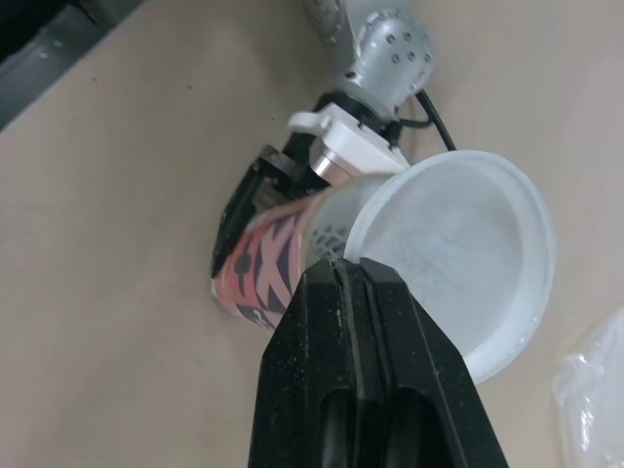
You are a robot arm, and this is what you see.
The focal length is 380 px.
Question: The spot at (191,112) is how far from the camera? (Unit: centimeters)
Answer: 25.0

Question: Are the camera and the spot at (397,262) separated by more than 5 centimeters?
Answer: Yes.

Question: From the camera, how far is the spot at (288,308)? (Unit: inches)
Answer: 2.9

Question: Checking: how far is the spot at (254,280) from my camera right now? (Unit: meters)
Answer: 0.168

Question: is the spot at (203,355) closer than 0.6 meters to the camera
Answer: Yes.

